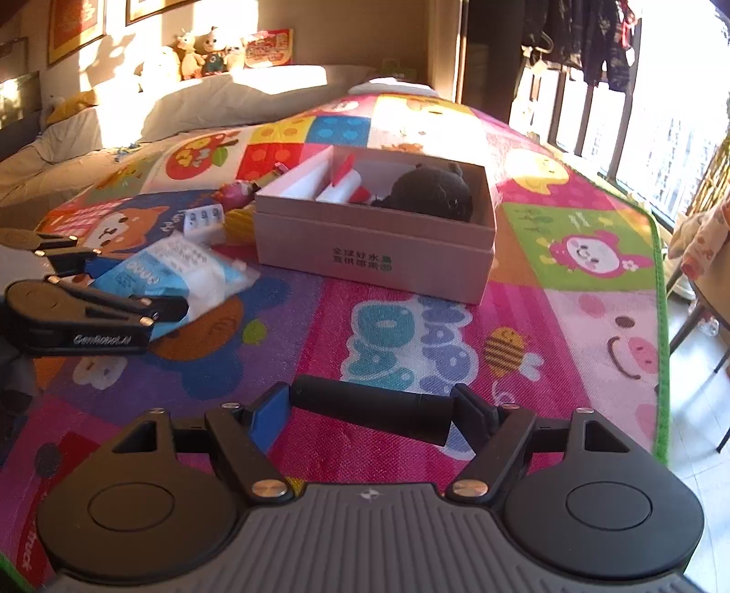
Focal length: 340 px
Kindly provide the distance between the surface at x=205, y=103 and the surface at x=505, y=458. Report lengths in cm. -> 165.4 cm
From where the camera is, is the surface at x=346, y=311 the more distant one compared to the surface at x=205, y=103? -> nope
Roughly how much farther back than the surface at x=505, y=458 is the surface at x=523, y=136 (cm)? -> 44.6 cm
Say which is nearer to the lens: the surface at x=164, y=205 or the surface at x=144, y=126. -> the surface at x=164, y=205
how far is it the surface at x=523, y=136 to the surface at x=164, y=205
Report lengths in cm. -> 60.1 cm
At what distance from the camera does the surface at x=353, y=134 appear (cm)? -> 48.6 cm
